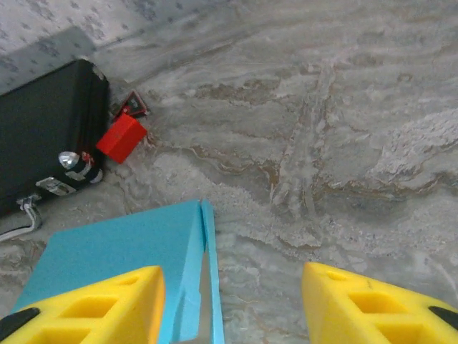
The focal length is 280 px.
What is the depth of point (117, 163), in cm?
38.9
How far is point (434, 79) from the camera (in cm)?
28.8
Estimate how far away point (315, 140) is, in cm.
30.2
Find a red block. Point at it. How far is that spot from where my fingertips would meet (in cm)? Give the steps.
Where the fingertips would meet: at (233, 278), depth ≈ 9.3 cm
Red block: at (126, 132), depth ≈ 37.0 cm
Forward = object depth - fingertip depth = 37.0 - 9.3 = 27.7 cm
Right of the fingertips ≈ -13.9 cm
Down from the fingertips ≈ -8.9 cm
Straight-line distance = sqrt(forward^2 + right^2 + down^2) = sqrt(27.7^2 + (-13.9)^2 + (-8.9)^2) = 32.2 cm
